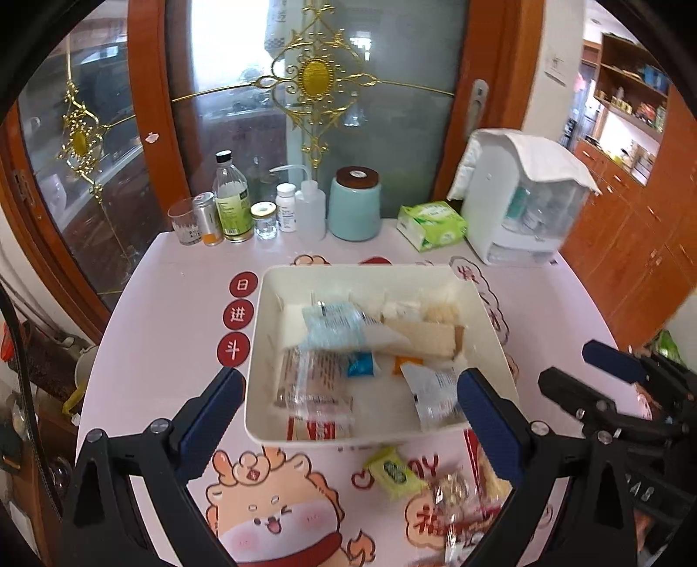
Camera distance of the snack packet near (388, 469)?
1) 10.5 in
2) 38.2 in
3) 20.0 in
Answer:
1)
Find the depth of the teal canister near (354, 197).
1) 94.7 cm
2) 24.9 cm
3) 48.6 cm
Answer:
3)
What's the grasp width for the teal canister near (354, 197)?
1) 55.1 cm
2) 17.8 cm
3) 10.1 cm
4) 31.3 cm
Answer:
3)
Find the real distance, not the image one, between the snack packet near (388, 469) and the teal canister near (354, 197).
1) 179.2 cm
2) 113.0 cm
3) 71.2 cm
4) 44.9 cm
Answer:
4)
